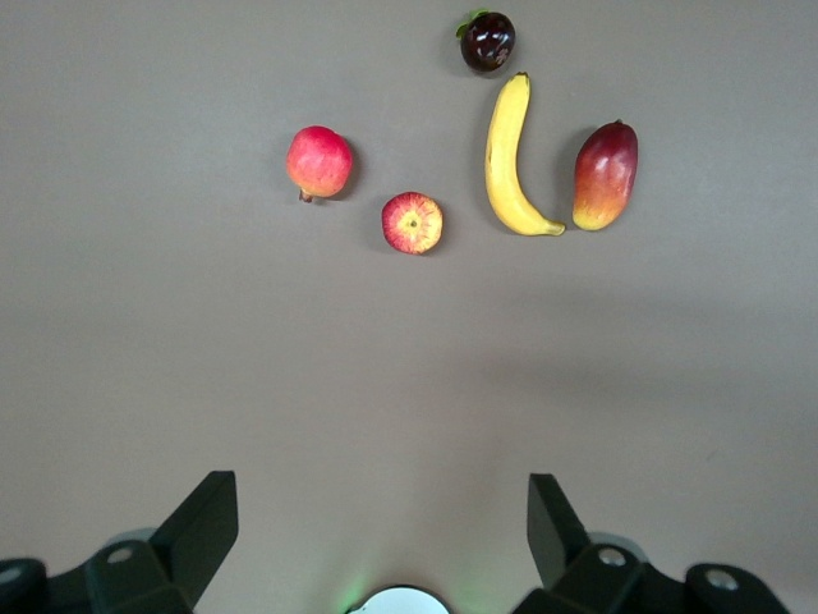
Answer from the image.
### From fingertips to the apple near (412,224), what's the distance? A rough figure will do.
~17 inches

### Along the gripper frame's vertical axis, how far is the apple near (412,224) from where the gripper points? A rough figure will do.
up: 5 inches

